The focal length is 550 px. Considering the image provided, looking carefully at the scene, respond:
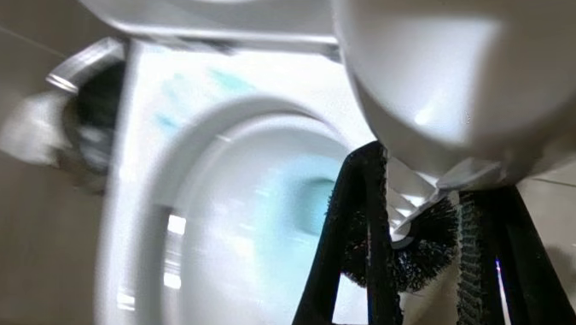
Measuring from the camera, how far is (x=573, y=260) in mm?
809

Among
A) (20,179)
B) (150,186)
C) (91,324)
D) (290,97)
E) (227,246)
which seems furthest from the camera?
(91,324)

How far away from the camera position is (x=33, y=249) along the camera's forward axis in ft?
3.267

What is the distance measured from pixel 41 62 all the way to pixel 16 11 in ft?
0.275

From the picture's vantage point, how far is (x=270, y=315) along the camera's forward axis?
0.731m

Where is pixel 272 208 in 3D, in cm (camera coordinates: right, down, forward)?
(-1.9, 6.4, 77.8)

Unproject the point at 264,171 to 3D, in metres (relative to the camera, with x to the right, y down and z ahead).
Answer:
(-0.028, 0.013, 0.760)

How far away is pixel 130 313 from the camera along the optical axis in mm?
656

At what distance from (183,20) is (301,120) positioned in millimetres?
169

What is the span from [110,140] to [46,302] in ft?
1.081

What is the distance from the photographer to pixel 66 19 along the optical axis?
97.6 cm

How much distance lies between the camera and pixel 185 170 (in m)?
0.713

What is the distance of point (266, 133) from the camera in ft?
2.323

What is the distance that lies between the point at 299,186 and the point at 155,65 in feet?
0.807

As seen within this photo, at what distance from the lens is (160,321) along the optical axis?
688 mm

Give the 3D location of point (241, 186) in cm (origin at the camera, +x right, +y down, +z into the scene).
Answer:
(-5.9, 3.4, 76.1)

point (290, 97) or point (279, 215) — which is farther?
point (279, 215)

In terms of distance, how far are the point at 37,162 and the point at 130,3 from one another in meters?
0.439

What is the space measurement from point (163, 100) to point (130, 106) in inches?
1.86

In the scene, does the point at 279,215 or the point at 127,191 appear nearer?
the point at 127,191

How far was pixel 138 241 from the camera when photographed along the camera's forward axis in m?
0.676

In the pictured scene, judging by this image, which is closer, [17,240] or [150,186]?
[150,186]

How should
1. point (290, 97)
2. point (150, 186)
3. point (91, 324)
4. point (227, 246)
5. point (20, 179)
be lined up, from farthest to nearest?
point (91, 324), point (20, 179), point (227, 246), point (150, 186), point (290, 97)
